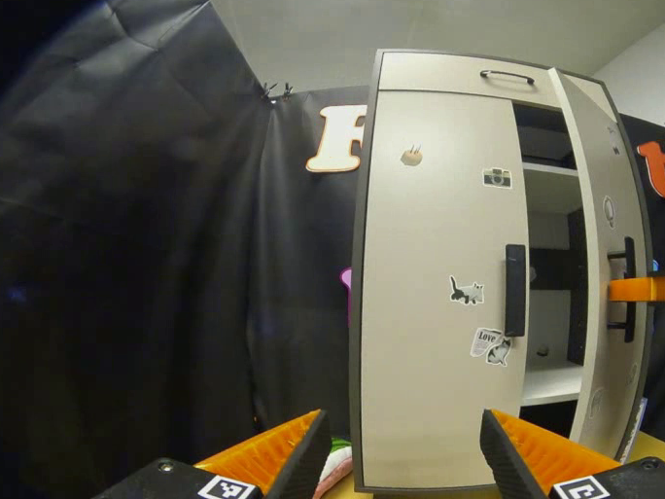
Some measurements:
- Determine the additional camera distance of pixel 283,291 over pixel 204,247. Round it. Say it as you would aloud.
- Fifteen centimetres.
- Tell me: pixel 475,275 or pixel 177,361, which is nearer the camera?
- Pixel 475,275.
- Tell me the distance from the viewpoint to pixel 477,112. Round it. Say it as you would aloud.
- Forty-six centimetres.
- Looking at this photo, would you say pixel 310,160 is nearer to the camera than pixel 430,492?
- No.
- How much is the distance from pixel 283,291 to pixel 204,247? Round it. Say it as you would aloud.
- Twenty-eight centimetres.
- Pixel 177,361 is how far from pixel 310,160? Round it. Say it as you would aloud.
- Seventy-four centimetres.
